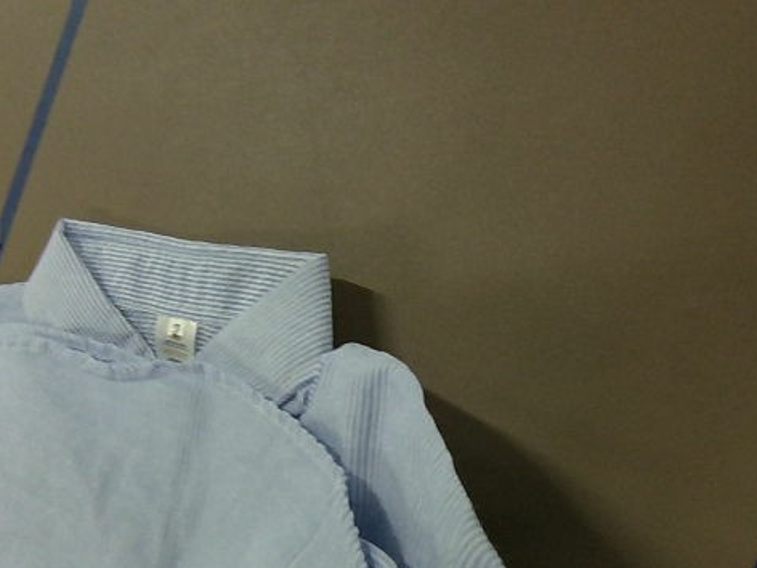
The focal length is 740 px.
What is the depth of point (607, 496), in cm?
27.0
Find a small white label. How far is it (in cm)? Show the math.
Position in the image: (175, 332)
Opposite edges: (171, 360), (177, 317)
Apparent size = sqrt((177 - 171)^2 + (360 - 317)^2) = 43 px
True size: about 1.9 cm
Depth = focal length * true size / apparent size = 740 * 1.9 / 43 = 32.7 cm
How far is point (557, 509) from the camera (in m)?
0.278
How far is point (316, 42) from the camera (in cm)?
33.0
